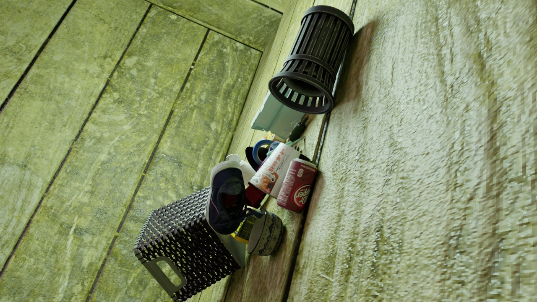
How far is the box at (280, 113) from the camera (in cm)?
119.0
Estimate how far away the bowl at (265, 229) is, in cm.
94.7
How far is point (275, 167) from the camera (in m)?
0.88
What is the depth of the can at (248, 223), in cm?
114.7
